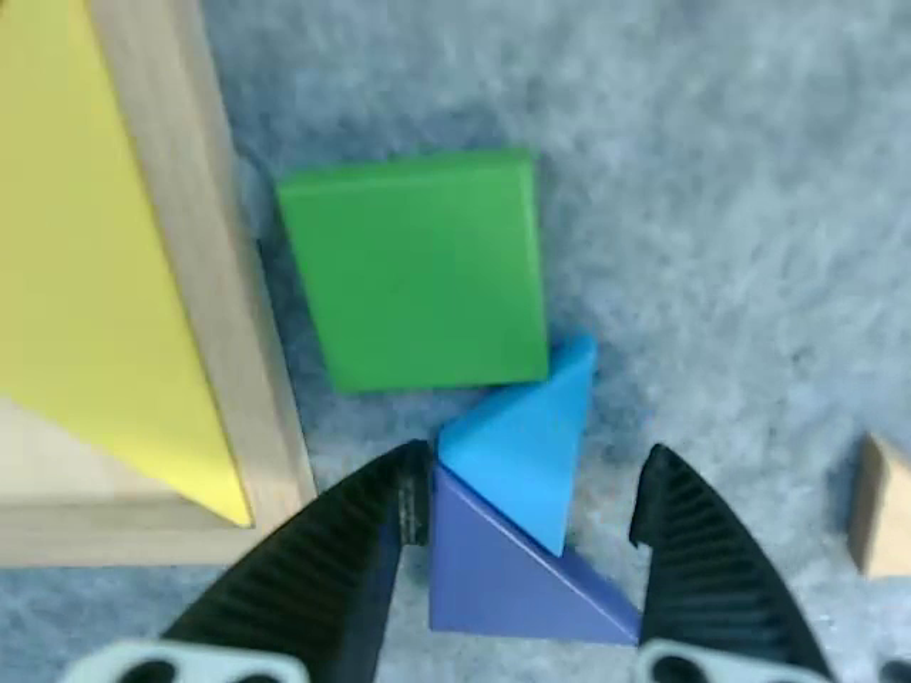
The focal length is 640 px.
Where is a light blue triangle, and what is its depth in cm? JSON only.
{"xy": [520, 434], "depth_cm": 11.1}
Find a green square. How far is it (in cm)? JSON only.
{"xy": [414, 272], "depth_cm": 9.3}
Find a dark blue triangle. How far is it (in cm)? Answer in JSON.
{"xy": [513, 584], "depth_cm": 12.9}
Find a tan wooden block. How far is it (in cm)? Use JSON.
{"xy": [881, 504], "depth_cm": 11.9}
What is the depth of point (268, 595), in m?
0.083
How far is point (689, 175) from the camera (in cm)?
9.5
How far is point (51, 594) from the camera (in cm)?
14.7
